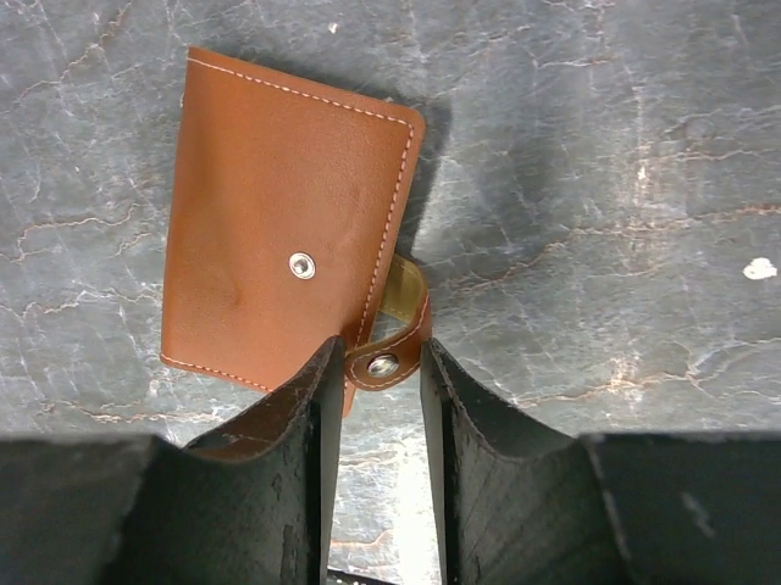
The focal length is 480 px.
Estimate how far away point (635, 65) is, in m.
0.12
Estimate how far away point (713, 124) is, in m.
0.12
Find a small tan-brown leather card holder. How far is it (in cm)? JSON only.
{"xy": [297, 167], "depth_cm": 13.8}
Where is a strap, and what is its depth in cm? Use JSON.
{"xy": [375, 366], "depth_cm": 14.7}
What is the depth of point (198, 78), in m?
0.14
